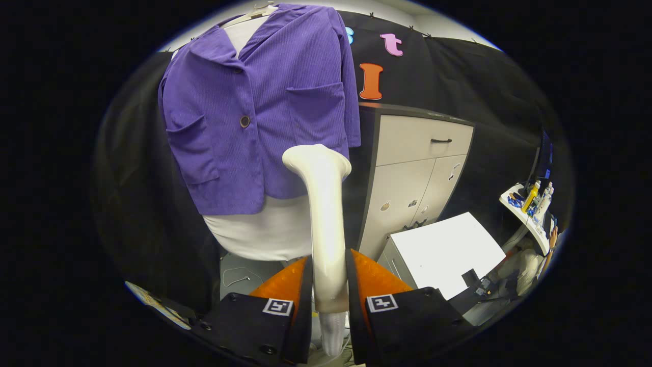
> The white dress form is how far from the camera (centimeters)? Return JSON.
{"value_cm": 39.7}
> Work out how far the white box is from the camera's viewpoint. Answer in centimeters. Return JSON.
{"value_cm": 50.6}
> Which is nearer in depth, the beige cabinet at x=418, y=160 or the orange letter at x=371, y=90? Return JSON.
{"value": "beige cabinet"}
